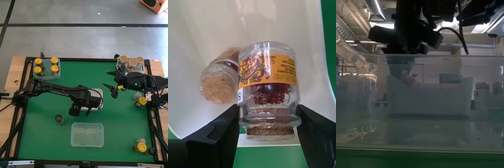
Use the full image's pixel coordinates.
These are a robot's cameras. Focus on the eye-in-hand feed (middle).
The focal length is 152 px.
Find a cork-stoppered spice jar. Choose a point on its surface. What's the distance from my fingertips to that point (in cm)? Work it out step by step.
Where the fingertips would meet: pixel (269, 112), depth ≈ 11.0 cm
Cork-stoppered spice jar: pixel (269, 88), depth ≈ 8.7 cm
Forward = object depth - fingertip depth = 8.7 - 11.0 = -2.3 cm
Right of the fingertips ≈ -0.2 cm
Down from the fingertips ≈ -1.7 cm
Straight-line distance = √(forward² + right² + down²) = √((-2.3)² + (-0.2)² + (-1.7)²) = 2.9 cm
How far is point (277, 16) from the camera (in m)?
0.145
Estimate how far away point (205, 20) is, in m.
0.162
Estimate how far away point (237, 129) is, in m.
0.086
